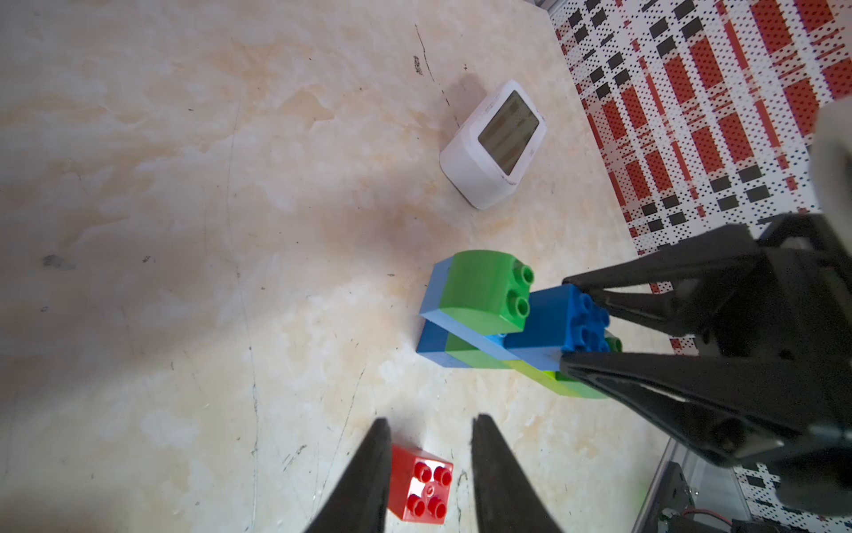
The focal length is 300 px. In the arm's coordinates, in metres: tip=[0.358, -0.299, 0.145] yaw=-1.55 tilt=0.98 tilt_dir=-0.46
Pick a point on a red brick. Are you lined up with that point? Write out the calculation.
Red brick: at (422, 489)
Going straight down, the gripper lands at: (319, 408)
Error right in the picture ≈ 0.058 m
Error up in the picture ≈ -0.043 m
Picture right, in the arm's axes = (cos(yaw), sin(yaw)) = (cos(-1.55), sin(-1.55)) = (0.021, -1.000)
Picture up, in the arm's axes = (-sin(yaw), cos(yaw)) = (1.000, 0.021)
Move = error right × picture right + error up × picture up = 0.058 × (0.021, -1.000) + (-0.043) × (1.000, 0.021) = (-0.042, -0.059) m
Goal = tip + move = (0.358, -0.299) + (-0.042, -0.059) = (0.316, -0.358) m
Distance to move = √((-0.042)² + (-0.059)²) = 0.072 m
Lined up (within 0.02 m)? 0.072 ≥ 0.02, so no
